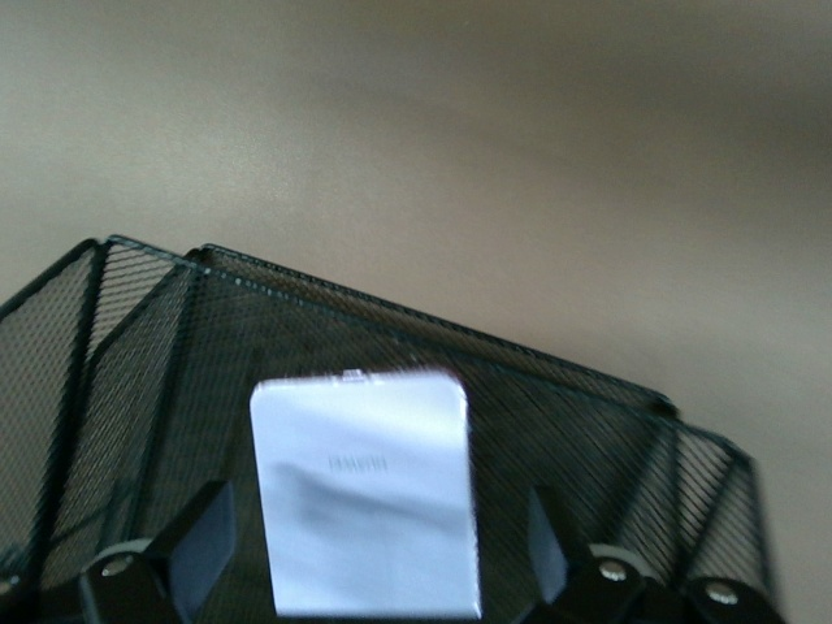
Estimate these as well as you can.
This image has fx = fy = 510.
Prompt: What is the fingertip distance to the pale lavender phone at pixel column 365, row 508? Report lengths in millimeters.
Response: ~11 mm.

